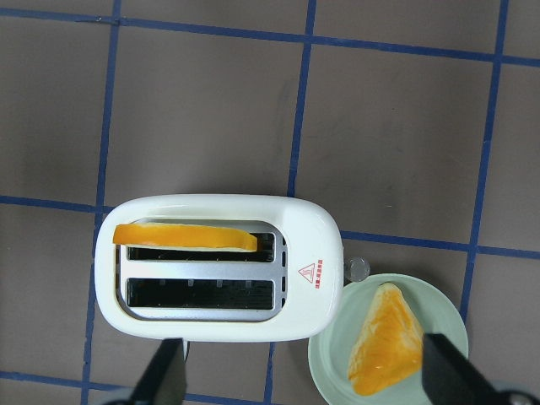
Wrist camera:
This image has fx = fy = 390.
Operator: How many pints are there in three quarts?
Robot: There are six pints in three quarts.
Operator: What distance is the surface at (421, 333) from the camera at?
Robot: Around 48 cm
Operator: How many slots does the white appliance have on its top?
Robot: The white appliance has two slots on its top.
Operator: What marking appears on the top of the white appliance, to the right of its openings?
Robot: A red triangular warning symbol
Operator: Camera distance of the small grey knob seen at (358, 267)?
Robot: Around 37 cm
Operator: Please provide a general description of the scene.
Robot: A white toaster stands on a surface of grey-brown tiles with blue lines between them, and a piece of bread-like food rests in one of its slots. Beside it is a pale green plate holding another golden piece of food. Dark, blurred gripper parts are visible along the bottom edge of the view.
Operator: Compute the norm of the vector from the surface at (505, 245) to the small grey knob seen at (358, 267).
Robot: Around 26 cm
